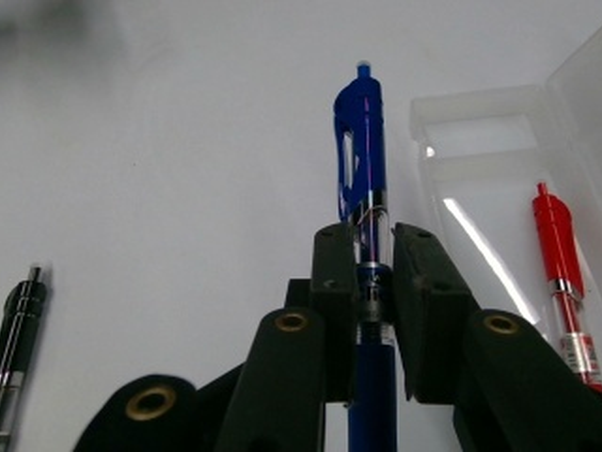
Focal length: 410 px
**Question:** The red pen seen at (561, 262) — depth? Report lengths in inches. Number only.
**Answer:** 6.8

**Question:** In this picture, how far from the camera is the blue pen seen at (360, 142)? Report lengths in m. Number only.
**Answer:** 0.107

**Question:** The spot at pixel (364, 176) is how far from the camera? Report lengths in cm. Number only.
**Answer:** 10.1

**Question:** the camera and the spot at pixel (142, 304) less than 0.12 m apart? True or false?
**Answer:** False.

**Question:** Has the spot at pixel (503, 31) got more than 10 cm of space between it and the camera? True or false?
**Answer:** True.

